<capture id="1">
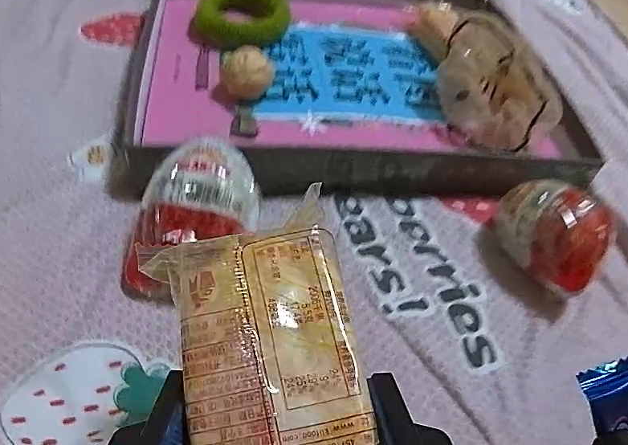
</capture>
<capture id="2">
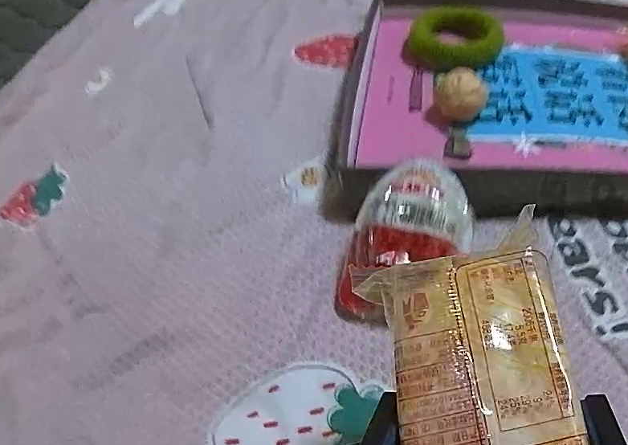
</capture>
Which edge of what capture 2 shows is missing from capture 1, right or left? left
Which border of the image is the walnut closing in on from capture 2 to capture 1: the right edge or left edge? left edge
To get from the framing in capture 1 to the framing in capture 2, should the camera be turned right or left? left
